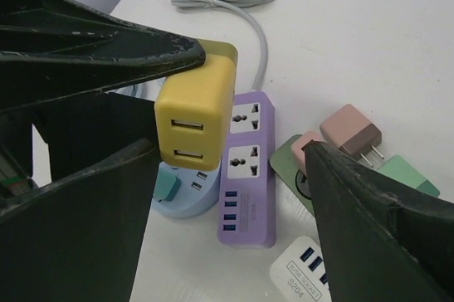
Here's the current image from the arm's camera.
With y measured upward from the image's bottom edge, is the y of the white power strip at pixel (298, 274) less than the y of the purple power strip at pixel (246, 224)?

yes

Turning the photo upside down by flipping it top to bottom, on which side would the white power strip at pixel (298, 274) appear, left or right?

right

